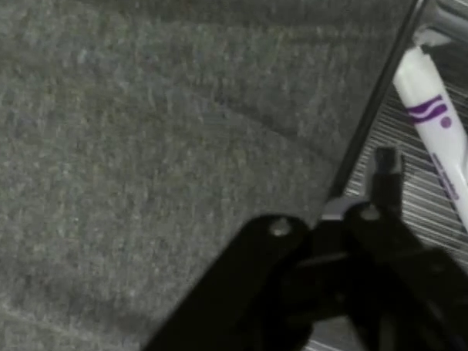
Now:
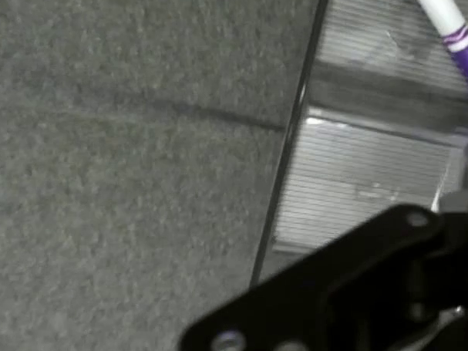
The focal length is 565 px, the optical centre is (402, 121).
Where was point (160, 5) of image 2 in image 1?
[172, 190]
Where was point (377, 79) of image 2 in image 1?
hidden
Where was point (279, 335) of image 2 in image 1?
on the gripper
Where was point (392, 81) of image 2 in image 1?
hidden
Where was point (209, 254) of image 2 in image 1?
out of view
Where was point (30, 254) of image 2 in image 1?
out of view
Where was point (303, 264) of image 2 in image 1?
on the gripper
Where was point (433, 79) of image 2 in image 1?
out of view
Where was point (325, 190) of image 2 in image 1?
out of view
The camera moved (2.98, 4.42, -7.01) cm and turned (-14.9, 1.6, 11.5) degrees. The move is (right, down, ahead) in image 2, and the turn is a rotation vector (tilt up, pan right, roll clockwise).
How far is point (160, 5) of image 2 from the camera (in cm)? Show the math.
Match in image 1: (172, 190)
Lens distortion: small
Without the rotation = (172, 190) rotated by (14.9, -1.6, -11.5) degrees = (159, 90)
Parallax in y = 90 − 5 = 85 px
Pixels from centre = 90 − 121 = -31 px
Depth = (focal length × move down − pixels from centre × move ahead) ÷ parallax = (565 × 4.42 − (-31) × (-7.01)) ÷ 85 = (2497.3 − 217.31) ÷ 85 = 2279.99 ÷ 85 = 26.8 cm
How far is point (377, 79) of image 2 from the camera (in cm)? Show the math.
Match in image 1: hidden, so can't triangulate
Depth ≈ 30.8 cm
